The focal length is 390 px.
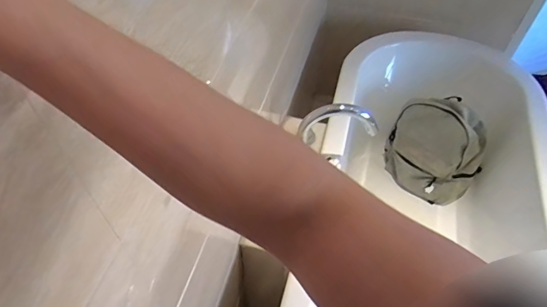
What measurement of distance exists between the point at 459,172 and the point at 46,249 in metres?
1.427

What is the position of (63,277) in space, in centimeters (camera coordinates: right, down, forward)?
(-19.0, 11.2, 35.6)

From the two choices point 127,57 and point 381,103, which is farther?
point 381,103

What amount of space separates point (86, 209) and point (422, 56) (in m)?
1.302

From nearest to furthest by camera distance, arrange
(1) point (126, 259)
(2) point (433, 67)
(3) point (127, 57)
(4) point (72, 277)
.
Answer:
(3) point (127, 57)
(4) point (72, 277)
(1) point (126, 259)
(2) point (433, 67)

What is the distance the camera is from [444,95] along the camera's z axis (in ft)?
4.521

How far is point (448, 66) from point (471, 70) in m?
0.104

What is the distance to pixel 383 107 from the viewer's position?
5.344ft

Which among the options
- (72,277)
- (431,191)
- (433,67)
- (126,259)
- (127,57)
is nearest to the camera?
(127,57)

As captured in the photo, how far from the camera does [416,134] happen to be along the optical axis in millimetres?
1460

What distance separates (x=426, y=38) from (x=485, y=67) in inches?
10.11

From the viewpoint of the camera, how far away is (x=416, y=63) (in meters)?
1.418

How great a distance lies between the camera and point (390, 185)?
61.86 inches

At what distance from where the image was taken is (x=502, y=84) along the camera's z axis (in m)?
1.176

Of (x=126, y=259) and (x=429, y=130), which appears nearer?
(x=126, y=259)

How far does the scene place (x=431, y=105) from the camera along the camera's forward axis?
4.439 ft

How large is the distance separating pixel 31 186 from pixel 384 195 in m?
1.416

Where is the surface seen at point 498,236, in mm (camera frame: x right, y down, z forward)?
(875, 325, 1538)

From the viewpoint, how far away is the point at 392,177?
1.582 meters

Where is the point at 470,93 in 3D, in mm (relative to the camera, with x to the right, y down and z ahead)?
(647, -198, 1296)

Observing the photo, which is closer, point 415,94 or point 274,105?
point 274,105

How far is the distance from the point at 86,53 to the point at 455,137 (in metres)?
1.389

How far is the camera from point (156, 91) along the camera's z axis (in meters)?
0.205
